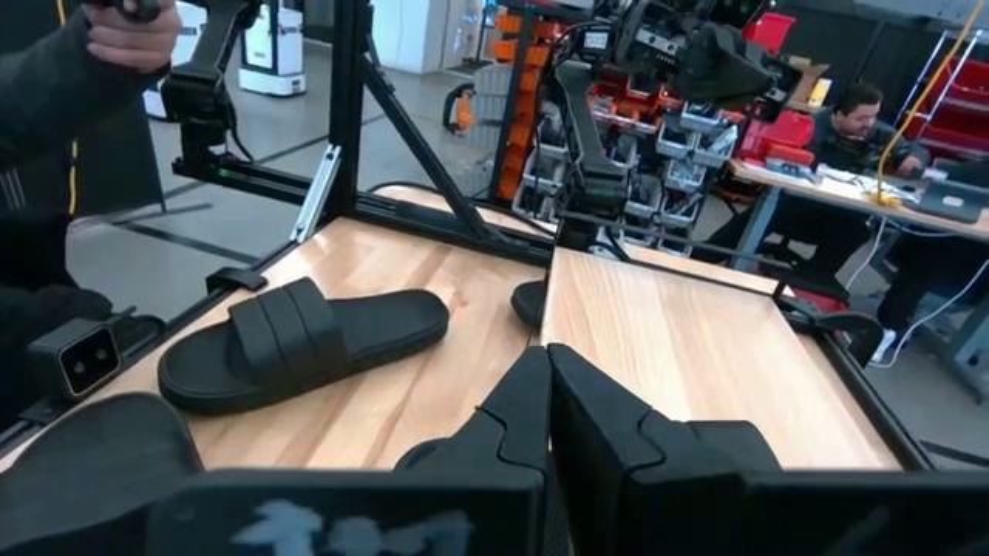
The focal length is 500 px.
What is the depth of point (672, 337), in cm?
34.6
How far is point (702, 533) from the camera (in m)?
0.04
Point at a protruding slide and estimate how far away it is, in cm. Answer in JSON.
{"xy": [297, 340], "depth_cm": 40.7}
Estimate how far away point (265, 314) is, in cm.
41.8
